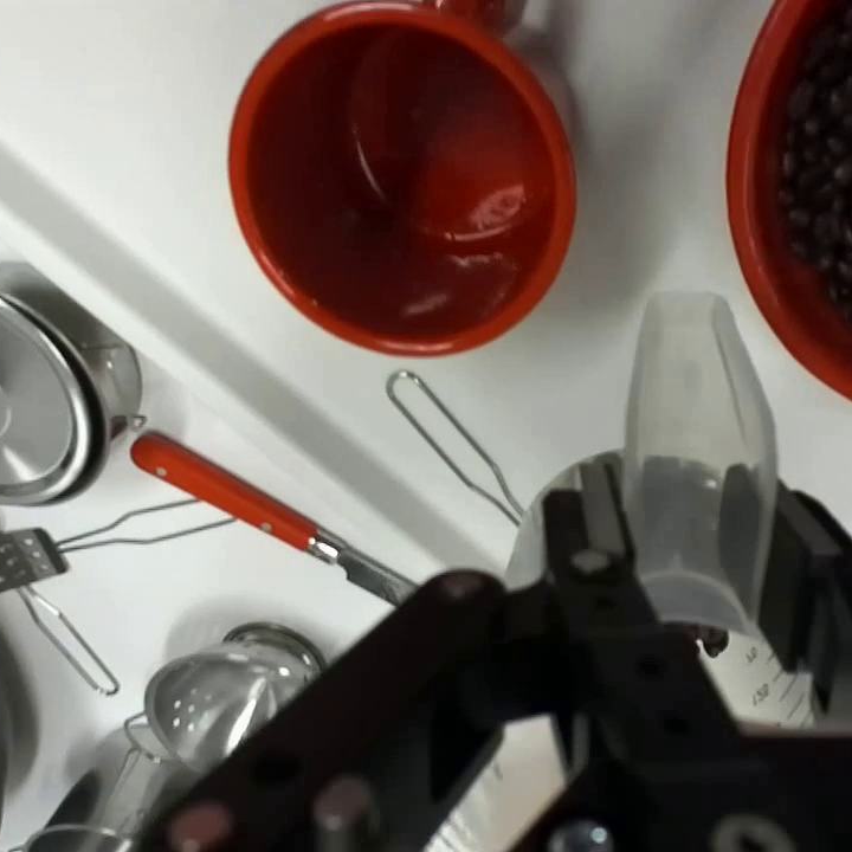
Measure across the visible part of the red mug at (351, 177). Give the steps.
True size ≈ 9.0 cm
Opposite edges: (230, 177), (574, 177)
Apparent size = 574 - 230 = 344 px
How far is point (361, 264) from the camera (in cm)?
26.6
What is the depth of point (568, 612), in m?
0.114
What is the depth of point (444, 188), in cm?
29.0
